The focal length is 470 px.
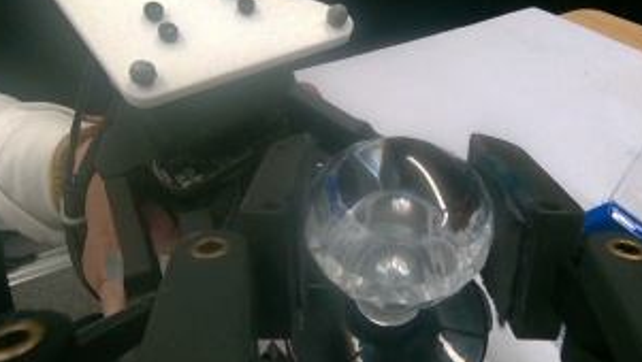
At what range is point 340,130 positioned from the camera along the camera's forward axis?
0.557 ft

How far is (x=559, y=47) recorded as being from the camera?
48.0cm

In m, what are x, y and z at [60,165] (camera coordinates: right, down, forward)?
(-0.119, -0.008, 0.221)

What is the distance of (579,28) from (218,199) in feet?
1.715

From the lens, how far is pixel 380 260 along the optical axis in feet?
0.247

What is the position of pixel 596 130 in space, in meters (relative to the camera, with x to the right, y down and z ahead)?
(0.225, -0.041, 0.362)

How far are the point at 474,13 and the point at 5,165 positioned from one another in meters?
1.373

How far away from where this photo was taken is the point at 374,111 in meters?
0.422

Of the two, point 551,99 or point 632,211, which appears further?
point 551,99

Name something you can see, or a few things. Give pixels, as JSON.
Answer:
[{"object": "clear faceted knob", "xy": [395, 182]}]

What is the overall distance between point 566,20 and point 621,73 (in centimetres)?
14.0

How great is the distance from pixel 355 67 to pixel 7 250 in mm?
1184

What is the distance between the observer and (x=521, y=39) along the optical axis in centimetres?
50.5

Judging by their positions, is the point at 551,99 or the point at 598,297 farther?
the point at 551,99

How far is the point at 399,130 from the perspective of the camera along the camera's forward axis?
39.4cm

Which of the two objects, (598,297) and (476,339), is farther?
(476,339)

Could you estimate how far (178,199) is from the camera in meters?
0.148

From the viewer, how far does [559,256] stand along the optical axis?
0.074 m
